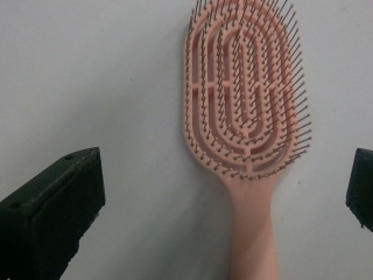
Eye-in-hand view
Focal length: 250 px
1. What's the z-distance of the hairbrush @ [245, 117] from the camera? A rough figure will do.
Maybe 0.15 m.
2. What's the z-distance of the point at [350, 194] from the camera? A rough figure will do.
Maybe 0.08 m.
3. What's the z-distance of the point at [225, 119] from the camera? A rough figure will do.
Maybe 0.15 m.
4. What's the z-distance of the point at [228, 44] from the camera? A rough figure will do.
Maybe 0.16 m.
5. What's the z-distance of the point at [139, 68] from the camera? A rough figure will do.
Maybe 0.18 m.
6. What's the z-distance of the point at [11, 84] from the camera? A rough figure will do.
Maybe 0.17 m.
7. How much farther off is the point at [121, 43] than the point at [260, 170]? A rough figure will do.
Around 0.04 m deeper.
